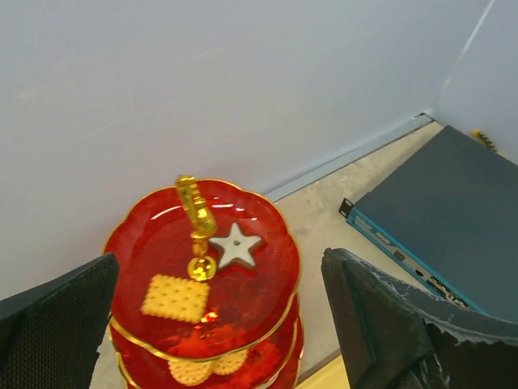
Would the square yellow biscuit @ (175, 300) sit on the left once the photo is rotated through 180 degrees?
(A) yes (B) no
B
Is it true that the square yellow biscuit @ (175, 300) is anywhere but the left half of the image?
(A) no (B) yes
A
